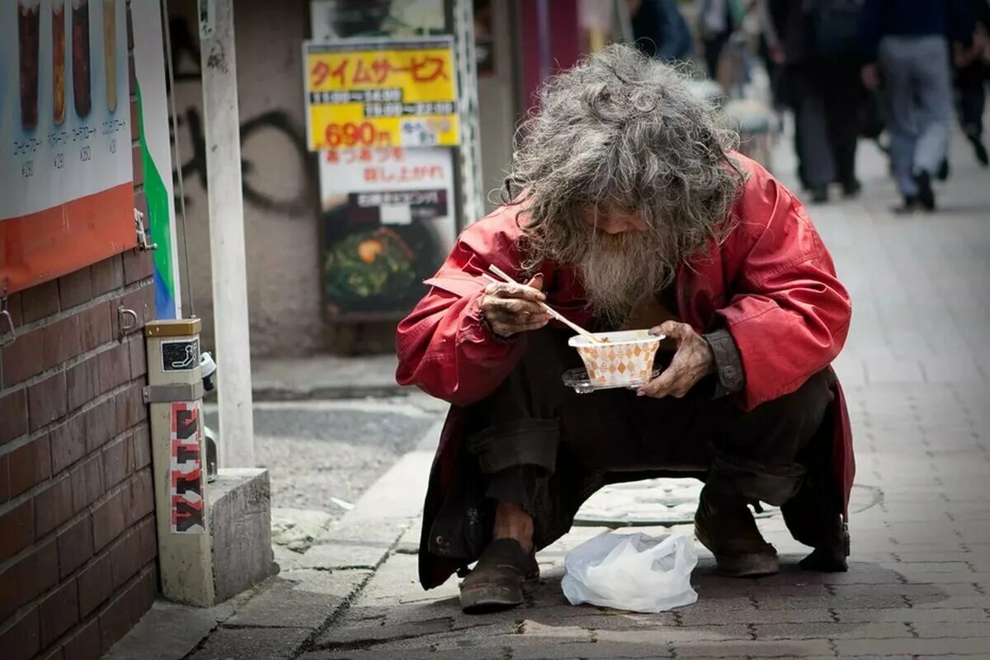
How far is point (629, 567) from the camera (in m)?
6.929
